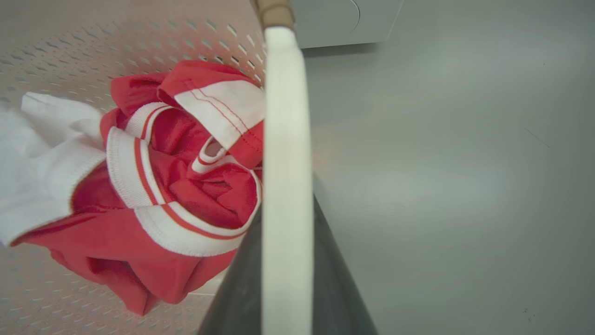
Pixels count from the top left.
Q: What's the spatial distance between the surface at (551,71) and the surface at (352,88)?
(a) 8.0 in (b) 0.9 in (c) 3.9 in (d) 1.9 in
A: (a) 8.0 in
Q: how far apart the surface at (373,77) and the surface at (554,204)
(a) 12.4 in (b) 8.3 in
A: (b) 8.3 in
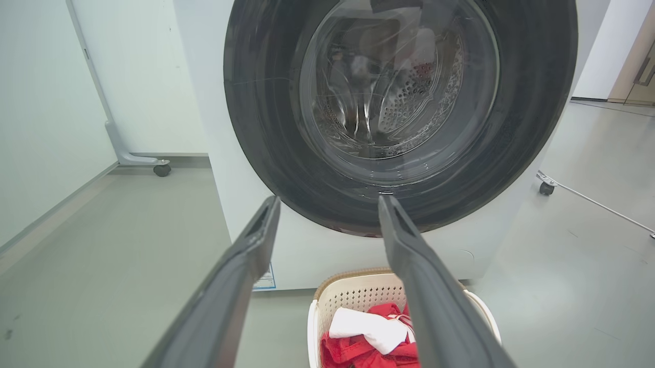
Q: What's the spatial distance between the surface at (340,352) and the surface at (296,25)?
(a) 20.6 in (b) 10.1 in (c) 41.7 in (d) 84.6 in
A: (a) 20.6 in
Q: how far apart the surface at (518,291) and the surface at (449,257)
(a) 50.2 in (b) 25.2 in (c) 12.6 in (d) 6.3 in
A: (c) 12.6 in
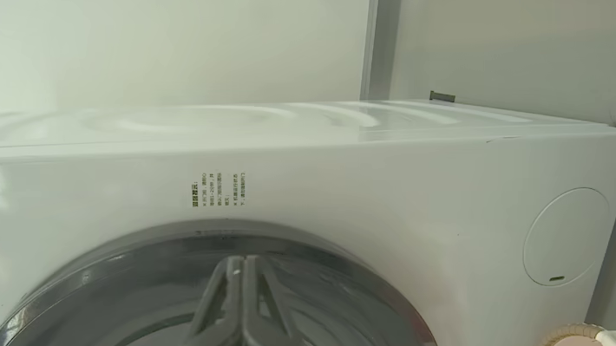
Q: What's the spatial distance between the surface at (55,293) and the surface at (87,79)?
(a) 26.6 in (b) 13.1 in
A: (a) 26.6 in
Q: how far apart the surface at (181,127) and the surface at (4,22)
(a) 23.9 in (b) 10.9 in (c) 16.1 in
A: (a) 23.9 in
